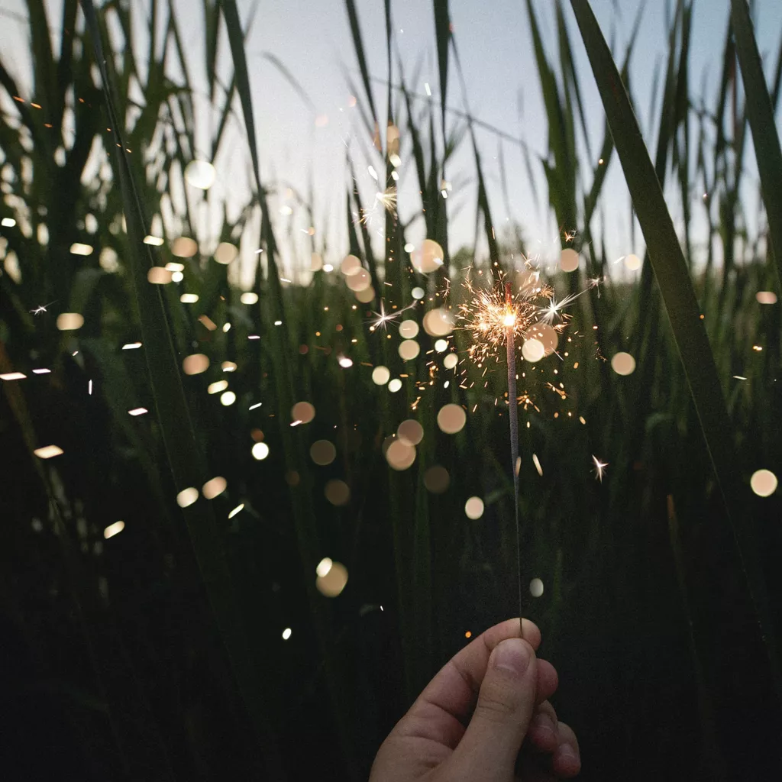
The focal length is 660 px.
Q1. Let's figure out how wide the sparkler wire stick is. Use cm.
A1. 0.3cm.

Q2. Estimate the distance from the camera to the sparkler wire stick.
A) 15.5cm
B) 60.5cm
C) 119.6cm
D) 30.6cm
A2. D) 30.6cm

